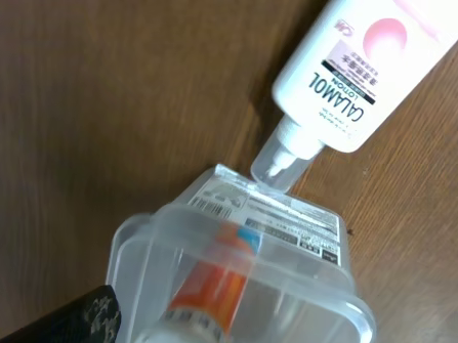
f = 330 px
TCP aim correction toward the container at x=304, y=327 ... right by 1 cm, then down by 6 cm
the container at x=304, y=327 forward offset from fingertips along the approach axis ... 4 cm
